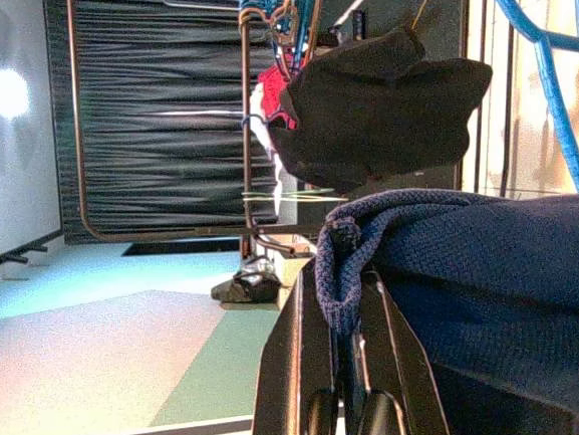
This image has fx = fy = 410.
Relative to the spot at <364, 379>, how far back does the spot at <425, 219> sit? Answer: About 3.0 cm.
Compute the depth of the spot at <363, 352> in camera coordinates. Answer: About 6.9 cm.
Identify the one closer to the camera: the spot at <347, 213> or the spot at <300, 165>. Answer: The spot at <347, 213>.
